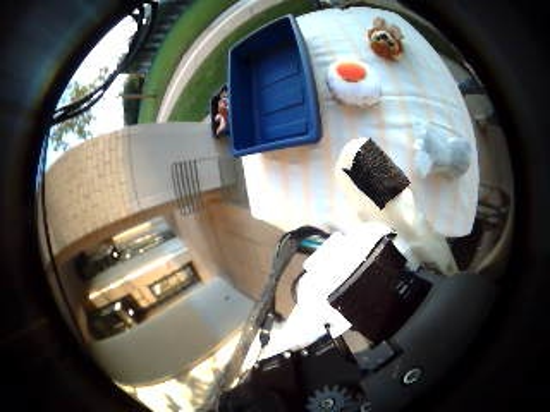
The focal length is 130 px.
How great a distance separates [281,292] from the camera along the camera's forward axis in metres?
1.95

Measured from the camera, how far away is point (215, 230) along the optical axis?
2632 mm

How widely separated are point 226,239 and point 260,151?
2507 mm

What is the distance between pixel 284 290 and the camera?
6.151 ft

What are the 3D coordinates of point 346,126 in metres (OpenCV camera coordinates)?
(0.165, -0.172, 0.241)

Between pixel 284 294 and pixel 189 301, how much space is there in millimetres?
2968

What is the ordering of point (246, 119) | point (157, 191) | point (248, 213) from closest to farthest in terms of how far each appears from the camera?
point (246, 119), point (157, 191), point (248, 213)

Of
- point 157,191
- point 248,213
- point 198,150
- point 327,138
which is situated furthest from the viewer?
point 248,213

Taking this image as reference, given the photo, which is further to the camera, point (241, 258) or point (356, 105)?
point (241, 258)

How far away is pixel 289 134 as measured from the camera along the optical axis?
0.32 m

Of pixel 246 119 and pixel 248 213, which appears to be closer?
pixel 246 119

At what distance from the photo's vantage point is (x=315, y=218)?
356mm

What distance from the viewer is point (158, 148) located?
2.944ft

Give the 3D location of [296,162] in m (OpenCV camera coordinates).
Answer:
(0.064, -0.110, 0.342)

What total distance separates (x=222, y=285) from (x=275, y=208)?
403.9 centimetres

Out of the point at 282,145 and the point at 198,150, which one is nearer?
the point at 282,145

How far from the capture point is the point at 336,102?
23.4cm

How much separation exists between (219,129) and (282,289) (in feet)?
7.91

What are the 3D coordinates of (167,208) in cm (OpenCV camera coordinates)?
(-110.5, 6.3, 112.9)

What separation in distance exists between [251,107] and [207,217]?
9.241 ft

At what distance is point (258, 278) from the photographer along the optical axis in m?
2.21

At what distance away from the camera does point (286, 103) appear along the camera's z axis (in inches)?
11.82

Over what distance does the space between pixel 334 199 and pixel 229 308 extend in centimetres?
371.0
